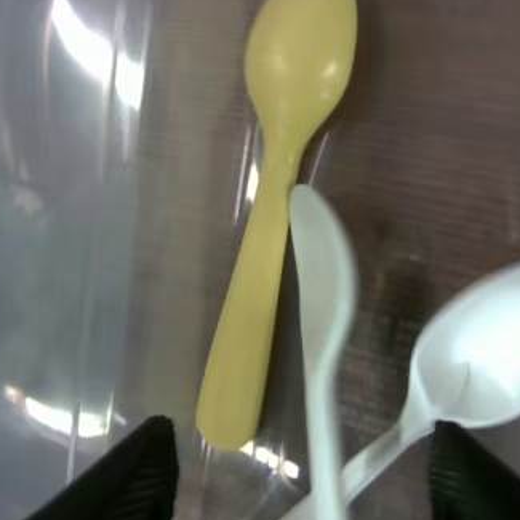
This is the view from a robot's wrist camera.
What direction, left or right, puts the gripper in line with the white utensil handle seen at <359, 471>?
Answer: Hmm, right.
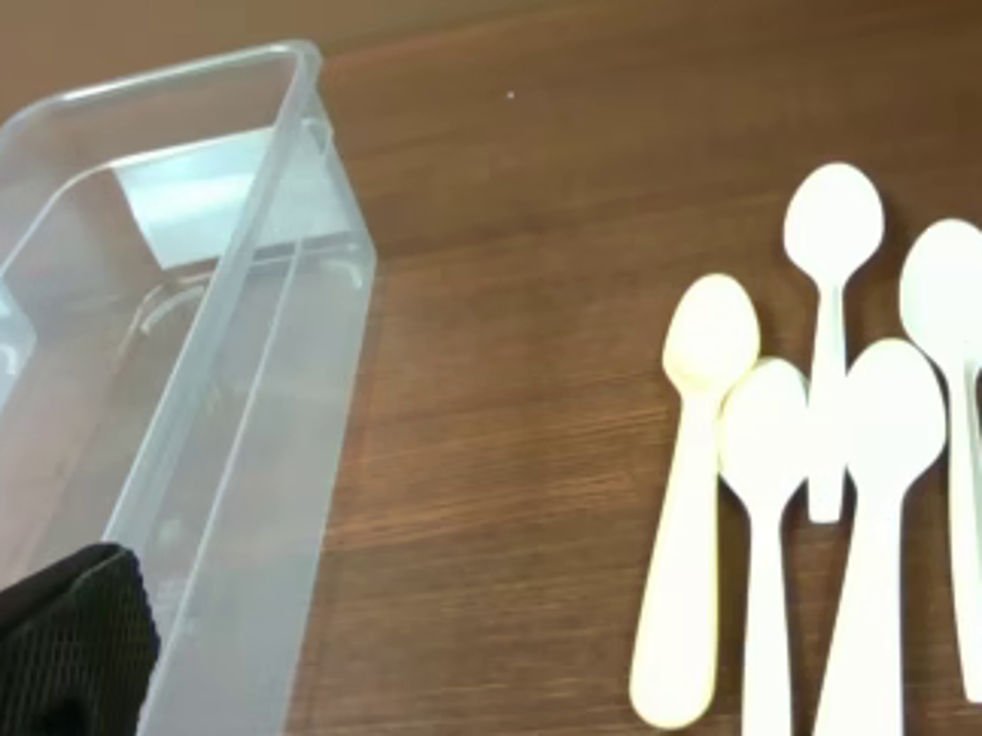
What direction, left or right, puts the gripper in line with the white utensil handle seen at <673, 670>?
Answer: Hmm, right.
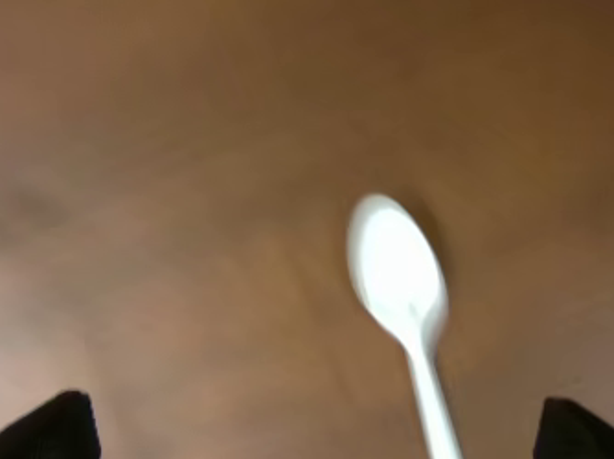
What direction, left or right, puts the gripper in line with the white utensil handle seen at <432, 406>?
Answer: Hmm, right.
